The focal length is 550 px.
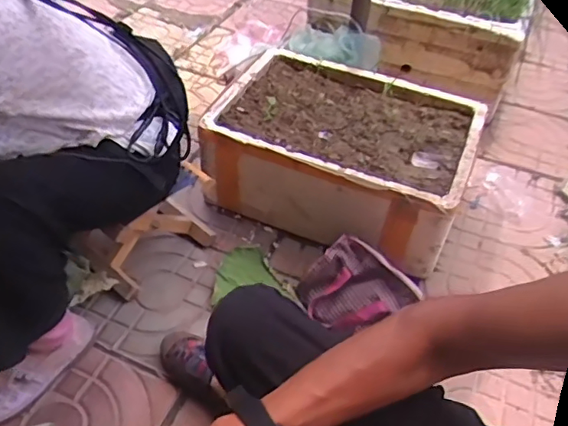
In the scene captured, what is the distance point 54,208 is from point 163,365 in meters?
0.382

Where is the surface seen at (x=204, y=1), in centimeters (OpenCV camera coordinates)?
(-26.4, -70.3, 183.4)

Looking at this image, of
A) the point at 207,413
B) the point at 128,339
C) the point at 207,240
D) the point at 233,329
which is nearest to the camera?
the point at 233,329

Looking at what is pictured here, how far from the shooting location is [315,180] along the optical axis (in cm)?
104.4

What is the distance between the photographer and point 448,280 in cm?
109.8

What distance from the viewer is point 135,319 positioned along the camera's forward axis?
1030mm

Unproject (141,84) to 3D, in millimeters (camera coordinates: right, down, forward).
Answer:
(-230, -206, 885)

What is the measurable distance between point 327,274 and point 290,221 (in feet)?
0.641

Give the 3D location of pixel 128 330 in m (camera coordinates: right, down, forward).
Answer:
(-0.288, 0.217, 1.015)

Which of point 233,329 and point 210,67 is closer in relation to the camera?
point 233,329

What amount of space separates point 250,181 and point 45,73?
1.545ft

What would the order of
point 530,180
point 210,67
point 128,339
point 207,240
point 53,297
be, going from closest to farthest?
1. point 53,297
2. point 128,339
3. point 207,240
4. point 530,180
5. point 210,67

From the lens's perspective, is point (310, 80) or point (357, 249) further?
point (310, 80)

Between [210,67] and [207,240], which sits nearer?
[207,240]

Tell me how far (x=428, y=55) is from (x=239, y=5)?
2.588 ft

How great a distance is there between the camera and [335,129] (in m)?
1.150

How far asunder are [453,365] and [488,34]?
1045 millimetres

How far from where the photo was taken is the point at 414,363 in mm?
456

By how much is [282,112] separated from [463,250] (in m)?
0.486

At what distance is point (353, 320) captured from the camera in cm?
96.1

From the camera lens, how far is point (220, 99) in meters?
1.156

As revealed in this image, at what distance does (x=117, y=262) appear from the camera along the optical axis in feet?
3.477

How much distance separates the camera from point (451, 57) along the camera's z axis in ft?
4.323
